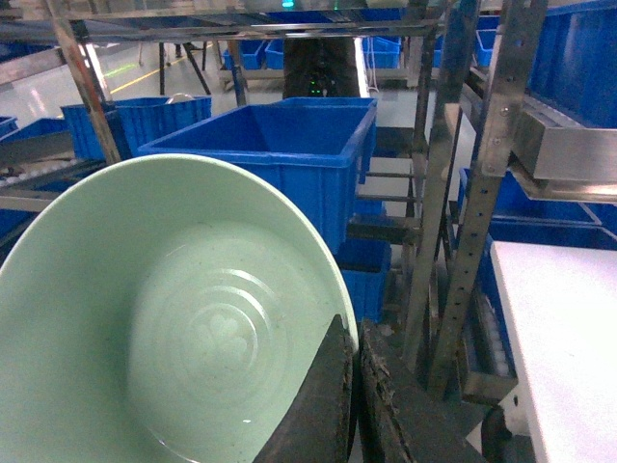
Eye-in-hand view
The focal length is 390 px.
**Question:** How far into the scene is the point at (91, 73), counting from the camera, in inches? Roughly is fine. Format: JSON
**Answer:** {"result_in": 29}

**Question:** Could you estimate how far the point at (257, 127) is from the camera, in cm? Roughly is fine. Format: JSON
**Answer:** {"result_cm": 103}

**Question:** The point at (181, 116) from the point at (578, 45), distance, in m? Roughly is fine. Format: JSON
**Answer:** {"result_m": 1.10}

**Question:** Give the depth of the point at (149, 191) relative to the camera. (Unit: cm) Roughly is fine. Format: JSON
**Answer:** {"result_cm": 12}

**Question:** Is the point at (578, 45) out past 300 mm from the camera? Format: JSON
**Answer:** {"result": true}

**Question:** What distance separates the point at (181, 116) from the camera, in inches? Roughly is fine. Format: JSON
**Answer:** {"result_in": 51}

